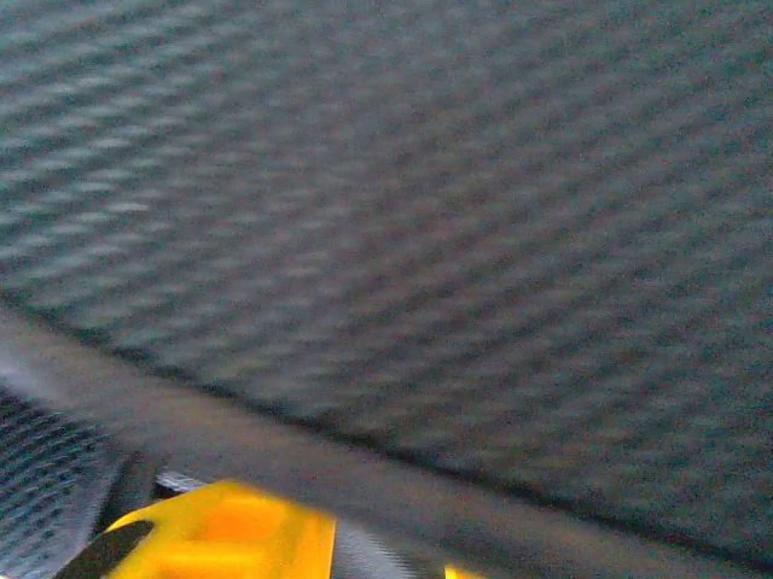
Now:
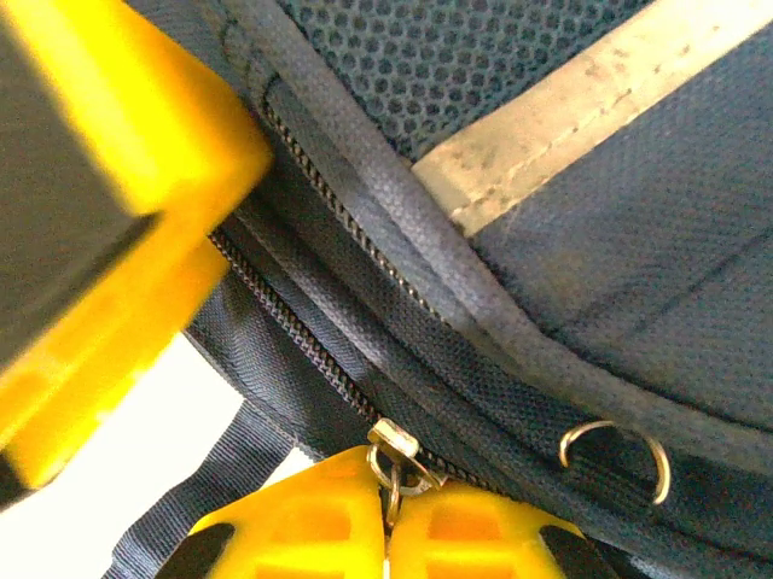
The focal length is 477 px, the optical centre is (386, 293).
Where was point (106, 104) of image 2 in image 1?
out of view
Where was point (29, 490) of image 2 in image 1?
out of view
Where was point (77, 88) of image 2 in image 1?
out of view
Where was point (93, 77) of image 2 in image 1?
out of view
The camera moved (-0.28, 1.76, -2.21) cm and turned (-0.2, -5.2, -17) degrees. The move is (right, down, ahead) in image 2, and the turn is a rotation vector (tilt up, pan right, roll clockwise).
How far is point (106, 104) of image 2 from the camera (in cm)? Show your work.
Same point in image 1: out of view, so can't triangulate
Depth ≈ 4.2 cm
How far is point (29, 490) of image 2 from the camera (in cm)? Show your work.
Same point in image 1: out of view, so can't triangulate
Depth ≈ 8.4 cm
